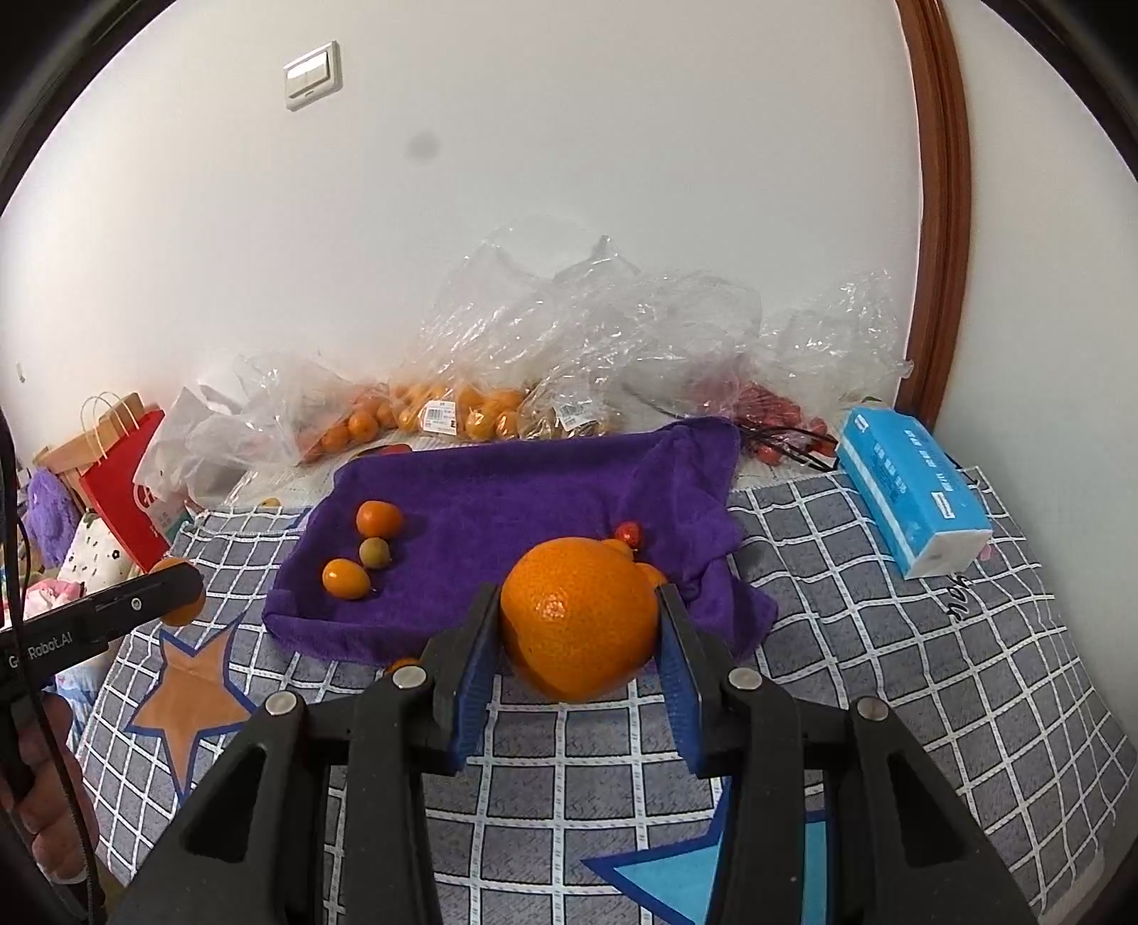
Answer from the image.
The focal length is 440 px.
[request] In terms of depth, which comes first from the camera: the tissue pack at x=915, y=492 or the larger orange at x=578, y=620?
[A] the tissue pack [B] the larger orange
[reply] [B] the larger orange
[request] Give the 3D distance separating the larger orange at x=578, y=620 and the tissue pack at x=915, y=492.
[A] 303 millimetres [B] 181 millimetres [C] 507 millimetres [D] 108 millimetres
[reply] [A] 303 millimetres
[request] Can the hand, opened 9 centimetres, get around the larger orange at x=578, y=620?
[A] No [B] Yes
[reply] [B] Yes
